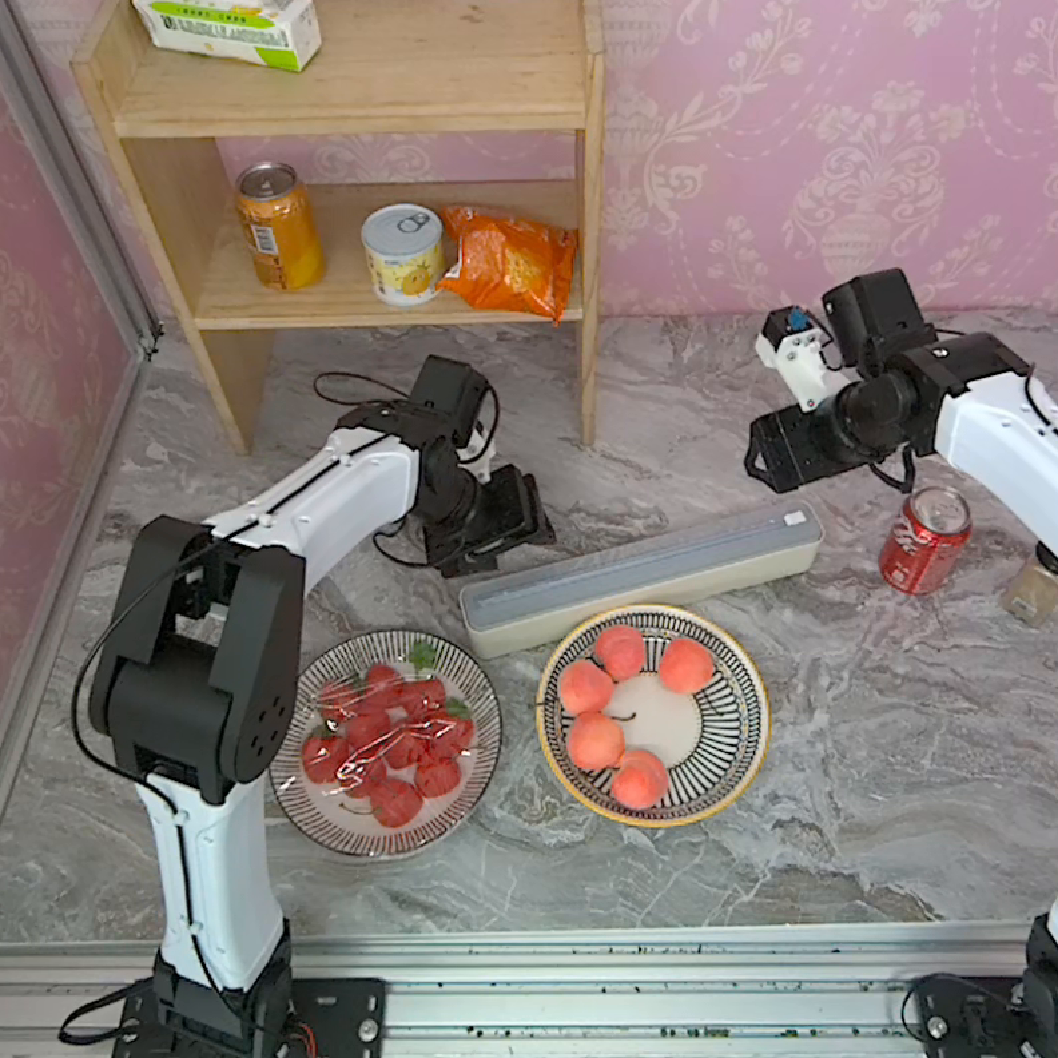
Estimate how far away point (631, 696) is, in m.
0.910
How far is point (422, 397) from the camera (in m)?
0.801
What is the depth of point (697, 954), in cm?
81.4
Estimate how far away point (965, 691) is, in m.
0.927
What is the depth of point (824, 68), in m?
0.995
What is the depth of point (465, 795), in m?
0.844
